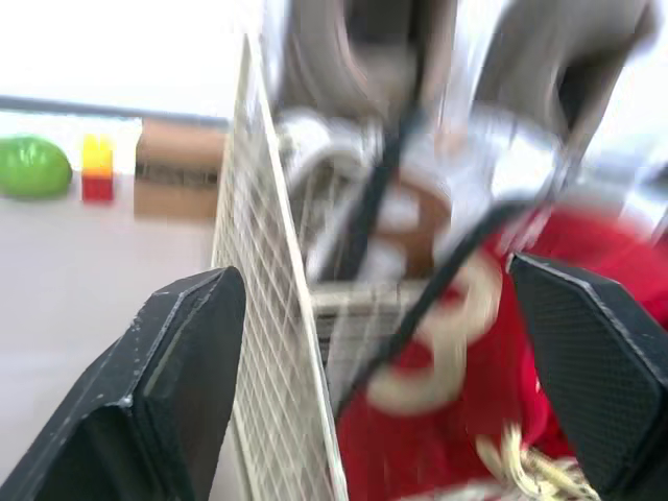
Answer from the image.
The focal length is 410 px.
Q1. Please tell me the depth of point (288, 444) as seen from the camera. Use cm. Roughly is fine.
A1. 16 centimeters

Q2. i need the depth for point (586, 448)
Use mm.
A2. 73 millimeters

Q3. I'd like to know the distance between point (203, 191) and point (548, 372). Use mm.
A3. 407 millimeters

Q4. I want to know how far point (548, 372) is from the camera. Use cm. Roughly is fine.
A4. 9 centimeters

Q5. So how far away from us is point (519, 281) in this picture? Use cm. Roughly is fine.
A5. 10 centimeters

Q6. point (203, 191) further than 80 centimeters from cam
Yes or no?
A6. No

